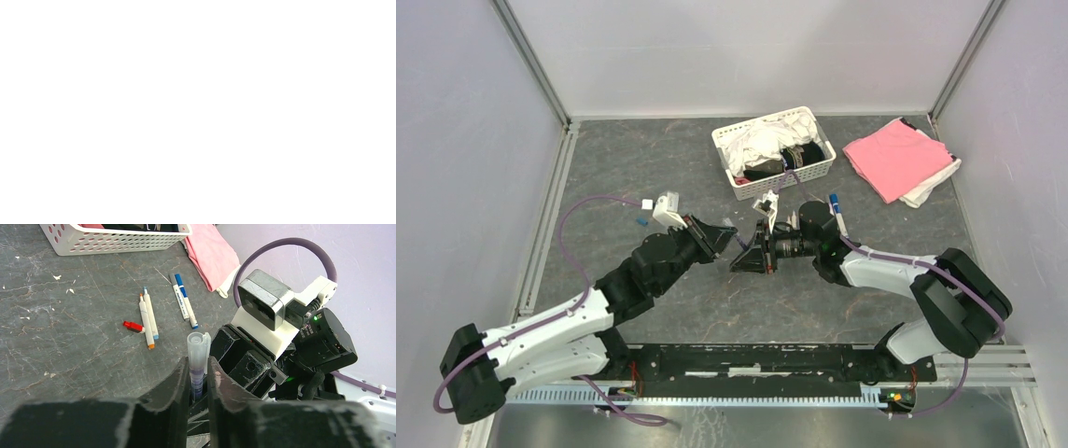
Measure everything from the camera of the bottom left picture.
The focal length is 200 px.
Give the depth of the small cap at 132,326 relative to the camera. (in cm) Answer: Approximately 35.7 cm
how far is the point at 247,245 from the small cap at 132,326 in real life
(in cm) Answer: Approximately 61.6 cm
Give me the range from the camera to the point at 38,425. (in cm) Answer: Approximately 3.1 cm
